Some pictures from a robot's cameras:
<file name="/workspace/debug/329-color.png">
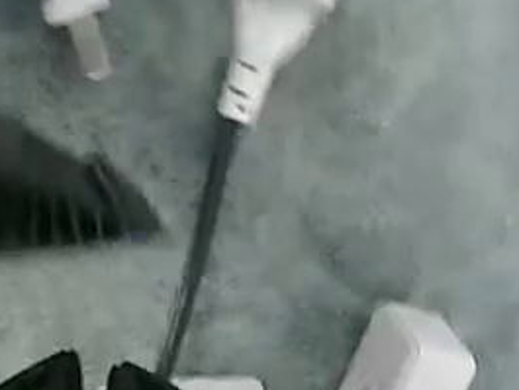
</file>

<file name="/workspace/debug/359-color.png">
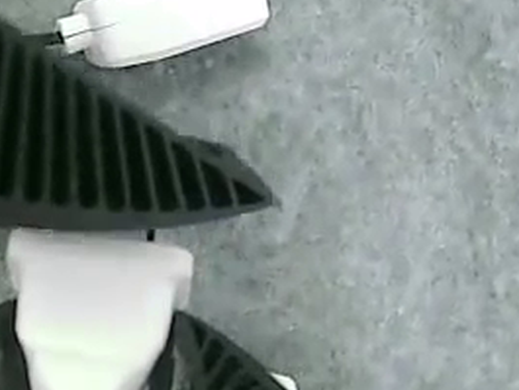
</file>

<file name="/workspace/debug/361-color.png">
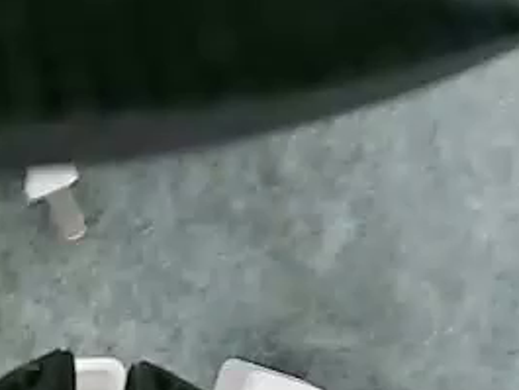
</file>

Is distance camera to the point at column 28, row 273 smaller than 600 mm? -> Yes.
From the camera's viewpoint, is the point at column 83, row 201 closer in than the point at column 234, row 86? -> No.
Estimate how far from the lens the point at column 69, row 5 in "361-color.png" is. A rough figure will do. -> 62 mm.
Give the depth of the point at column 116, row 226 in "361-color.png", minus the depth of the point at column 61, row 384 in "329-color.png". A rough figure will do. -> 149 mm.
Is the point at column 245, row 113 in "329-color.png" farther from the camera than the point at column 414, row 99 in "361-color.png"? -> No.
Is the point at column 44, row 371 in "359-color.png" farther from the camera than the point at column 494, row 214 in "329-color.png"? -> No.
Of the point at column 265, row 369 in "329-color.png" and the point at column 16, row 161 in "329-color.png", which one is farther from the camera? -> The point at column 265, row 369 in "329-color.png".
